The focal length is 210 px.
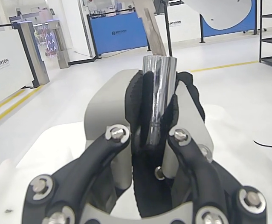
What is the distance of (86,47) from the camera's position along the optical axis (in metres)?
5.042

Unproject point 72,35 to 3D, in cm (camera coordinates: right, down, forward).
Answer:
(-158.0, -190.3, 489.0)

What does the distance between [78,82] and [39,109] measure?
3.382 feet

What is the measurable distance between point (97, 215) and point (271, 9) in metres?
5.873

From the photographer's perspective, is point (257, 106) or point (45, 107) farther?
point (45, 107)

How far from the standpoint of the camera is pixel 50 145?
61.0cm

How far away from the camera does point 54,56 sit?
16.423 ft

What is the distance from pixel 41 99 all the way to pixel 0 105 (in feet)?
2.040

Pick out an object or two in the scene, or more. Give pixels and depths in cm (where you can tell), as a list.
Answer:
- lock (158, 75): 11.5 cm
- key (149, 27)

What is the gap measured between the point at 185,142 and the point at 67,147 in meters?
0.547

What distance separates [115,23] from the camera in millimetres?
4996

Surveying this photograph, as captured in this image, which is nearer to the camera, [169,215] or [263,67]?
[169,215]

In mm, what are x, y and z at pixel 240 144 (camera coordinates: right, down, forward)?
(241, 77, 478)

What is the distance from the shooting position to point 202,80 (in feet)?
8.981

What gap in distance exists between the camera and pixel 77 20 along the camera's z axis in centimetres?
471.2

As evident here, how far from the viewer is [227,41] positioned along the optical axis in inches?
182.40

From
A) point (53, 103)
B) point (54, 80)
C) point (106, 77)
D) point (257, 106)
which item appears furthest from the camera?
point (54, 80)

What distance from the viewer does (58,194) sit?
74 mm
